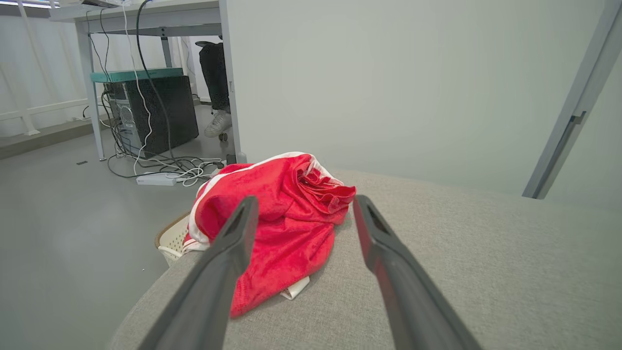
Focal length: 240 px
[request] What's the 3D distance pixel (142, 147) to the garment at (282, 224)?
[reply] 60.2 inches.
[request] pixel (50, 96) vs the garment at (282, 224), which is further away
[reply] Pixel (50, 96).
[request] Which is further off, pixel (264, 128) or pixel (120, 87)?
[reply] Pixel (120, 87).
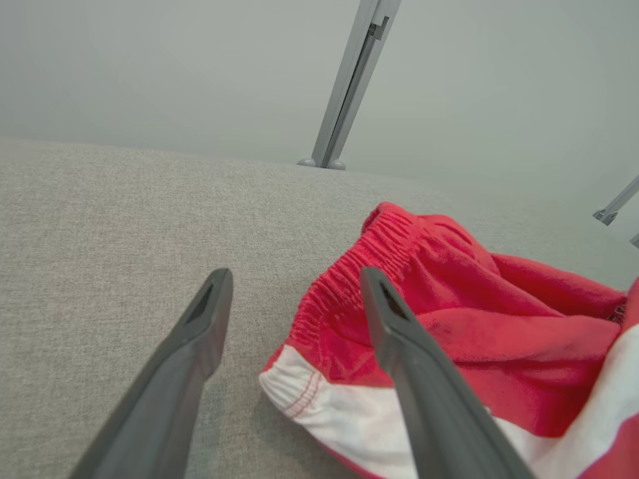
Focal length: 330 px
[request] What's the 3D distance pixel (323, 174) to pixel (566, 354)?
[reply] 10.6 inches.
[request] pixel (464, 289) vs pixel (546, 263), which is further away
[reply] Pixel (546, 263).
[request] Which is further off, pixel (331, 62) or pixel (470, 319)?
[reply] Pixel (331, 62).
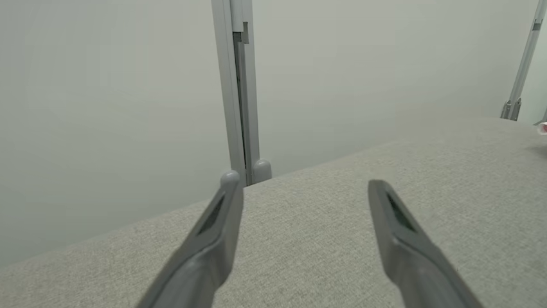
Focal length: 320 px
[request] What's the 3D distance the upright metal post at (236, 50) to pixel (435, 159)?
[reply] 14.6 inches.
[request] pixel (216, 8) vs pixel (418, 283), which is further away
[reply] Pixel (216, 8).
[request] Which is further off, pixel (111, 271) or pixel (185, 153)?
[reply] Pixel (185, 153).
